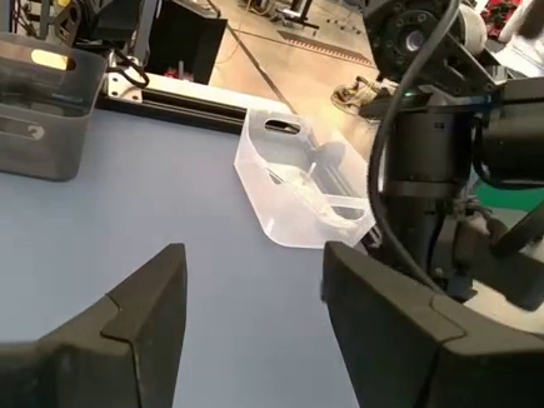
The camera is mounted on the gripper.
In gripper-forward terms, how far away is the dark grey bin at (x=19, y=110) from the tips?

28.0 cm.

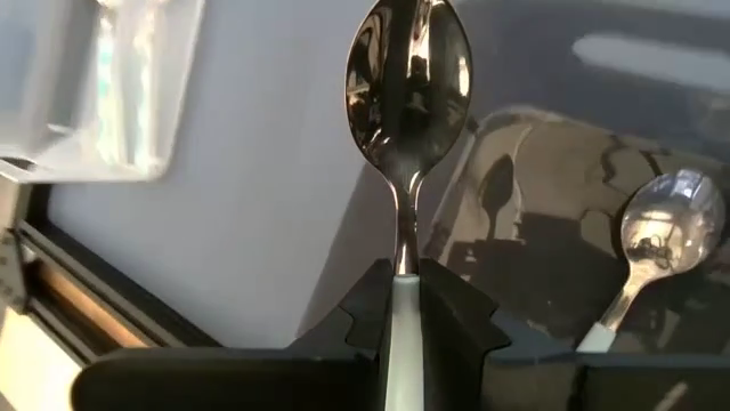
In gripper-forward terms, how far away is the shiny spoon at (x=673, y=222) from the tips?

3.1 cm.

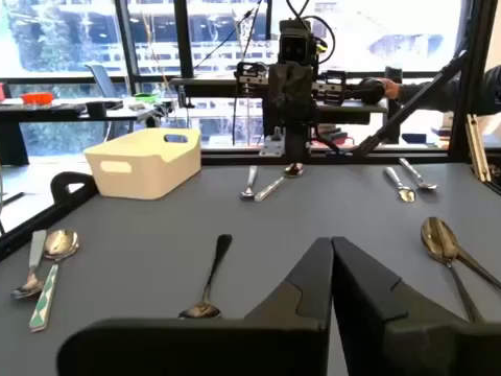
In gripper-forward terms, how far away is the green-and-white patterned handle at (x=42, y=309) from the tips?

16.6 cm.

